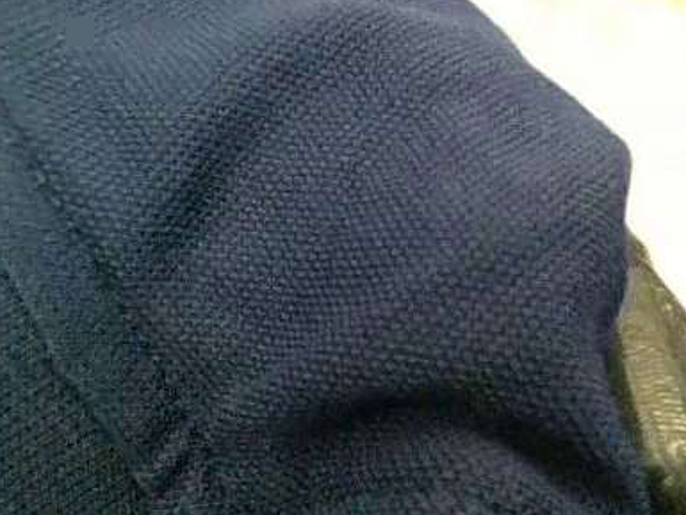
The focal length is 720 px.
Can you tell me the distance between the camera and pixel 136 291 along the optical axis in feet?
0.22

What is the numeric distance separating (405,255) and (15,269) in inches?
1.38

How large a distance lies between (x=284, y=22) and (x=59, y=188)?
0.085 feet

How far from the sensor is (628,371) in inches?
2.60

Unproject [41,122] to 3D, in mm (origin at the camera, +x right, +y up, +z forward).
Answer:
(-28, 12, 69)

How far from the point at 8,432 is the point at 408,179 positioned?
4.2cm

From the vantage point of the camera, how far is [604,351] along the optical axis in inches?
2.64

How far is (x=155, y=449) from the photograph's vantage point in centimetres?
6.8

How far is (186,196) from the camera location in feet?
0.22

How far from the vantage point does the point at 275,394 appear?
63 mm

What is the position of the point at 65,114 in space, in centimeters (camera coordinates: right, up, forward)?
(-2.5, 1.3, 6.9)

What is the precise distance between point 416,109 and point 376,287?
0.056ft

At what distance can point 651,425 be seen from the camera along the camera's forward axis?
62mm

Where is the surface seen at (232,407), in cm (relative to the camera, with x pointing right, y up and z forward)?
(-1.0, -1.3, 6.6)

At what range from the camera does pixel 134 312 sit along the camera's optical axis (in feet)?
0.22

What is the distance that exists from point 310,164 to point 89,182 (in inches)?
0.79

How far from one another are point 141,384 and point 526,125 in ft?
0.14

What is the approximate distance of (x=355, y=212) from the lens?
63 mm
